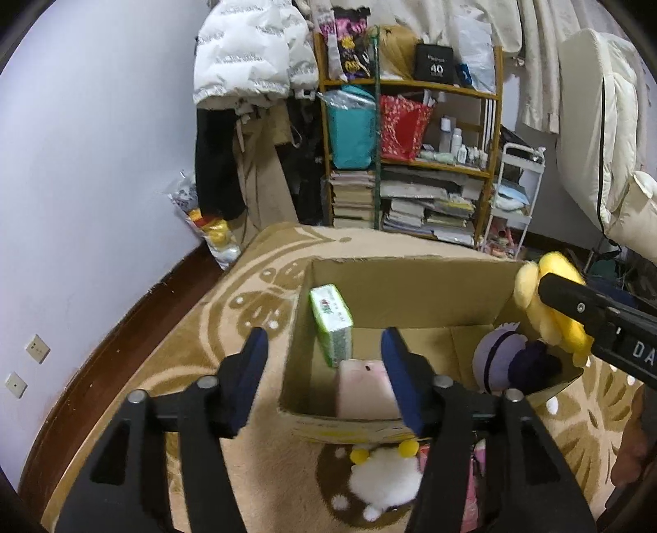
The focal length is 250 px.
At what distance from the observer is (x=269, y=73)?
0.542 meters

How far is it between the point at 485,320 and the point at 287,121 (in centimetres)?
96.7

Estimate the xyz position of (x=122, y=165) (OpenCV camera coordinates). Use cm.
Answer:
(-74.9, -37.9, 65.9)

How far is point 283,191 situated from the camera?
0.991 m

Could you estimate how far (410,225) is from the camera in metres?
1.041

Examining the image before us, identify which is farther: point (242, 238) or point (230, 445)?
point (242, 238)

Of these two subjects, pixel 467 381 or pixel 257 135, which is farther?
pixel 257 135

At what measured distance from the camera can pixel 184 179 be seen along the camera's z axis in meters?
0.898

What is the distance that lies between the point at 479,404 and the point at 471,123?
123.2cm

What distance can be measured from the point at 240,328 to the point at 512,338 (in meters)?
0.329

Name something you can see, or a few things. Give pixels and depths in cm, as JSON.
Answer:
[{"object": "cardboard box", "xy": [411, 283], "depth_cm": 24.0}, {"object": "pale pink plush", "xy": [361, 390], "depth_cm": 16.7}, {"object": "purple plush", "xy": [513, 361], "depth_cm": 17.3}, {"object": "beige patterned blanket", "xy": [251, 304], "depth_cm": 36.4}, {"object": "green tissue pack", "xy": [331, 318], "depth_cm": 21.5}]

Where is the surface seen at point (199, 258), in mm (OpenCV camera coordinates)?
(-620, -44, 1151)

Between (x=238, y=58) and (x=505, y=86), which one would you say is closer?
(x=238, y=58)

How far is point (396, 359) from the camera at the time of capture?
0.311 ft

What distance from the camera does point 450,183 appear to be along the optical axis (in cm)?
94.5

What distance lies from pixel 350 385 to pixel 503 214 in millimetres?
1000

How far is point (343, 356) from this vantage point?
229 mm

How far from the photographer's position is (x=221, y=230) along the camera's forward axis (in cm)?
99.3
